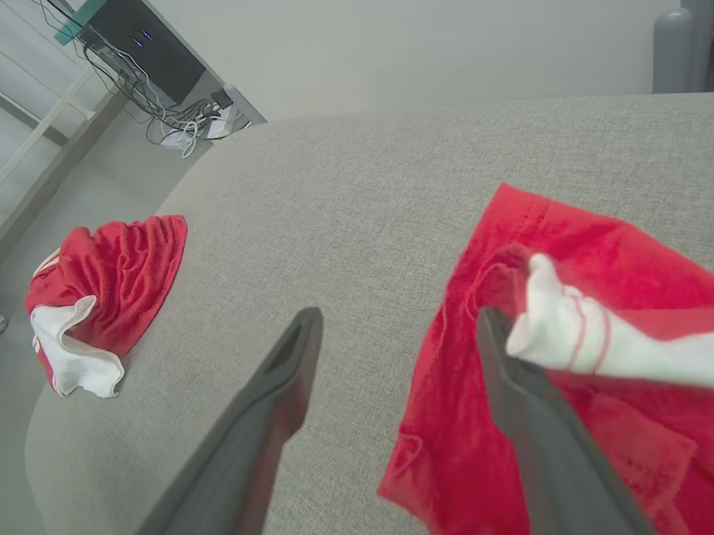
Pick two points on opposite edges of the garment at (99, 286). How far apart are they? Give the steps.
Physical span ≈ 17.9 cm
Opposite edges: (49, 383), (132, 223)
Span in the image = √((132 − 49)² + (383 − 223)²) = 180 px
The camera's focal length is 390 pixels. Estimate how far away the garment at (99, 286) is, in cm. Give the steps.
Depth = focal length × physical span ÷ span in the image = 390 × 17.9 ÷ 180 = 38.8 cm
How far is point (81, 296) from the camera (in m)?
0.35
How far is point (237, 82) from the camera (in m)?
0.93
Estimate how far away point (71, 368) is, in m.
0.36
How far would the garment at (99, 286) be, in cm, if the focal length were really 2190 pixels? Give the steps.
Depth = focal length × physical span ÷ span in the image = 2190 × 17.9 ÷ 180 = 217.8 cm
